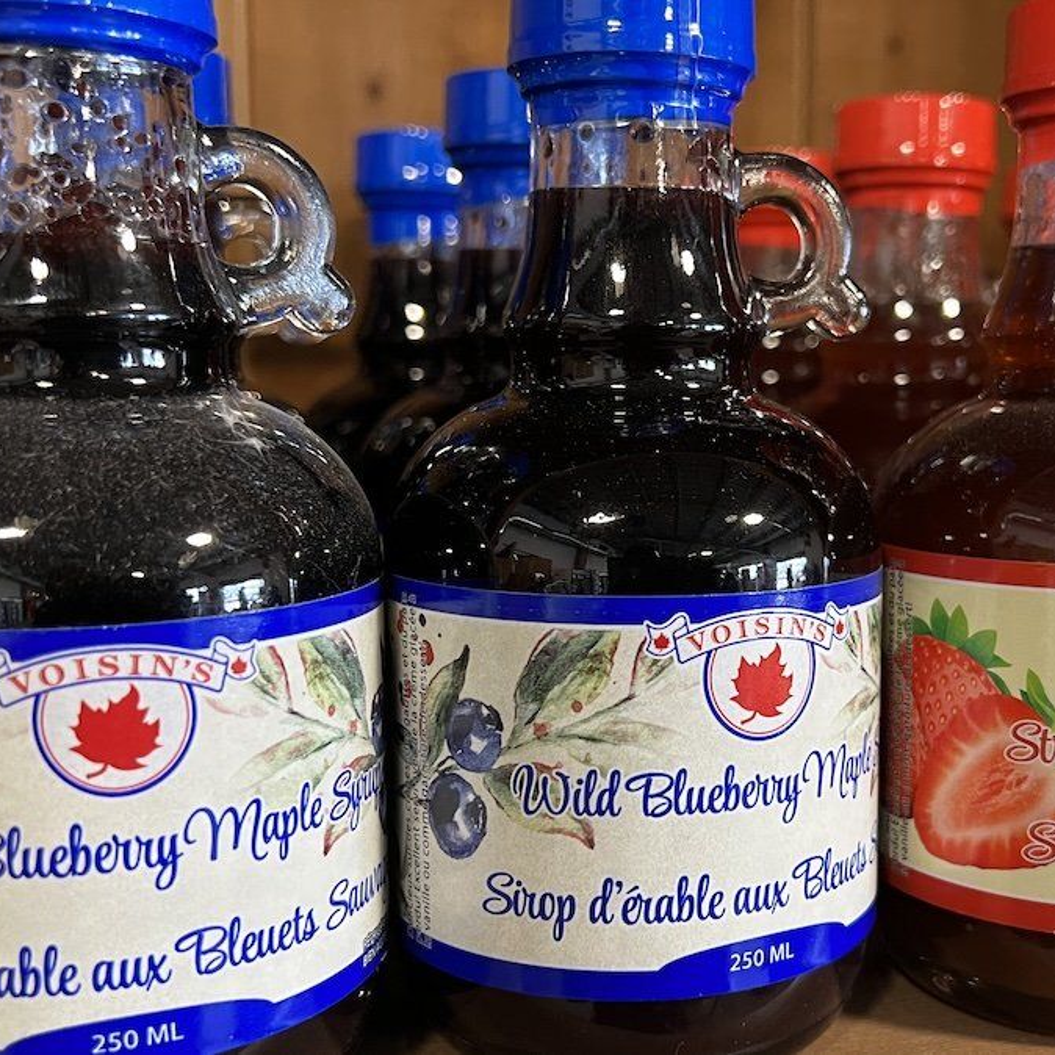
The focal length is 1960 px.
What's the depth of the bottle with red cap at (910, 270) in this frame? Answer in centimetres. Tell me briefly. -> Its depth is about 44.1 cm.
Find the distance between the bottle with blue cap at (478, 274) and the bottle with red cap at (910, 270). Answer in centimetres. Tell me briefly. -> It comes to 9.8 cm.
